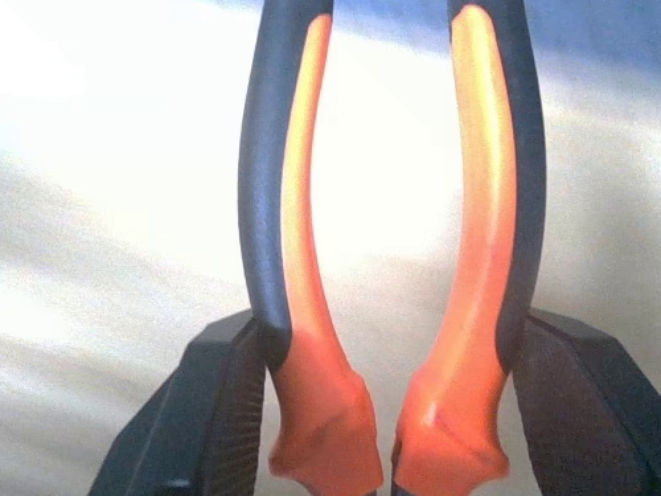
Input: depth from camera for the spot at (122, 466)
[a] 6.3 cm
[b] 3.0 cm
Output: [a] 6.3 cm
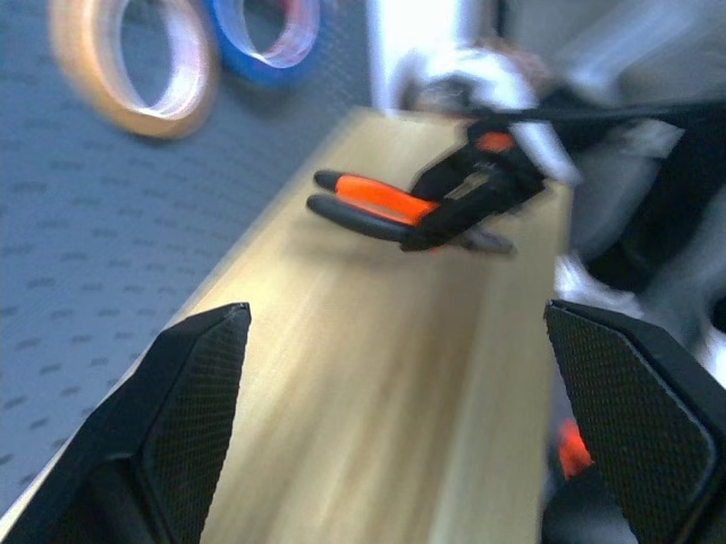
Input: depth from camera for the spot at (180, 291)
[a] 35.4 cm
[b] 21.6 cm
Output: [a] 35.4 cm
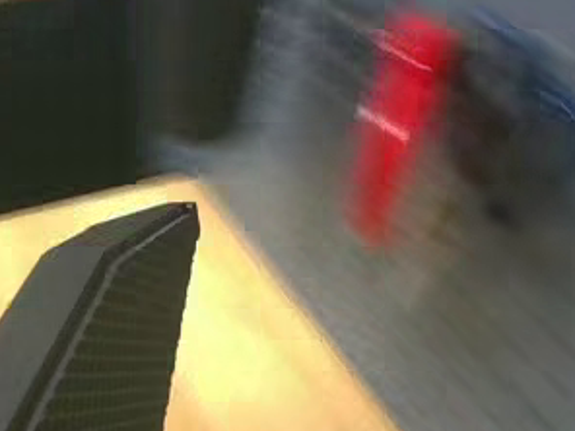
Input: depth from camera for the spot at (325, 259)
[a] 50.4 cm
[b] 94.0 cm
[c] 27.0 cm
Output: [a] 50.4 cm
